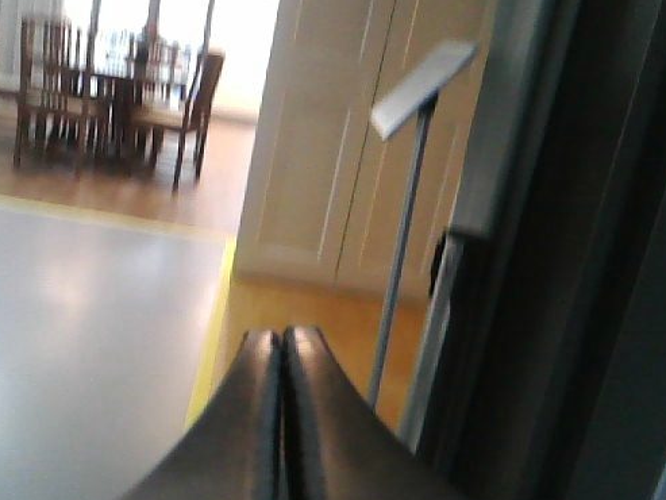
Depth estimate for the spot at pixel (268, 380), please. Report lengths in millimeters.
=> 98 mm
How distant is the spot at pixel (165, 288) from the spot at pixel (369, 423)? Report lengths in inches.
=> 112.3 in
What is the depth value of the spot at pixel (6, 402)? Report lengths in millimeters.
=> 1923 mm
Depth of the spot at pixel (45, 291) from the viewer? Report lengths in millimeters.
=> 2657 mm
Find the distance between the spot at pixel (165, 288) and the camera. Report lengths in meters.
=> 2.845 m
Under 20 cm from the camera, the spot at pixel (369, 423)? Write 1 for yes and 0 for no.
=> 1
